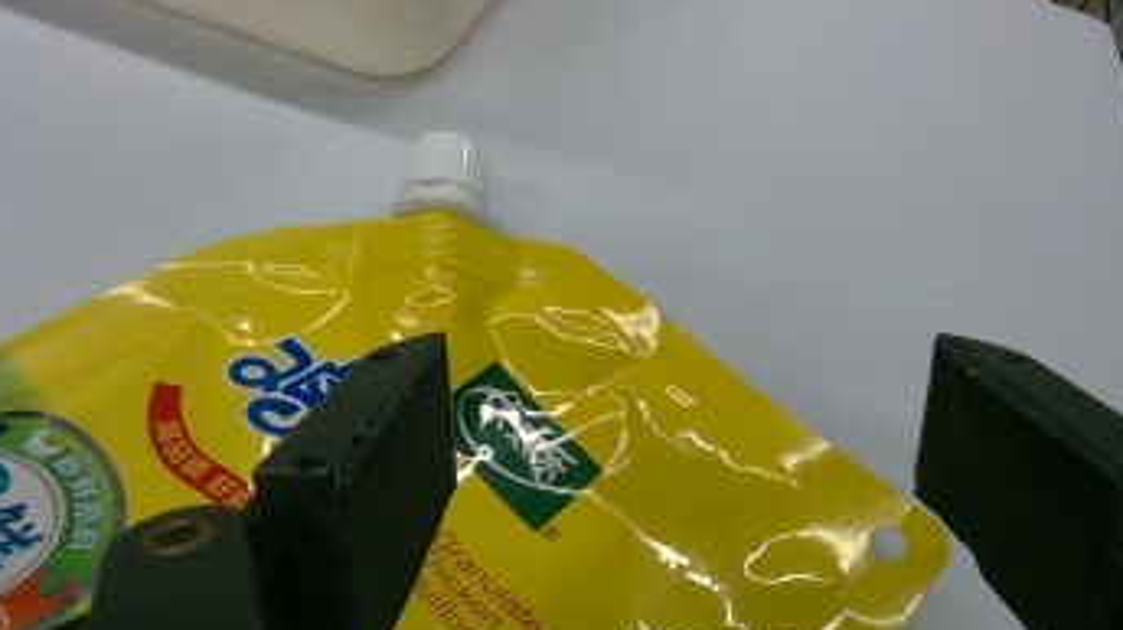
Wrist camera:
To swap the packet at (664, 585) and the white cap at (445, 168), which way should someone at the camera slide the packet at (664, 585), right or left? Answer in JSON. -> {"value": "left"}
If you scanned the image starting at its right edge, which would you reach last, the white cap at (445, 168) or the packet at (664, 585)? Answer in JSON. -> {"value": "the white cap"}
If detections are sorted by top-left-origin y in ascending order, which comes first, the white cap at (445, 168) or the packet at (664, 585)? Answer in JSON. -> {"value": "the white cap"}
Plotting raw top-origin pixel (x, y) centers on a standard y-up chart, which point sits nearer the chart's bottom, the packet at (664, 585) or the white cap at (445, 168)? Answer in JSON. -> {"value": "the white cap"}
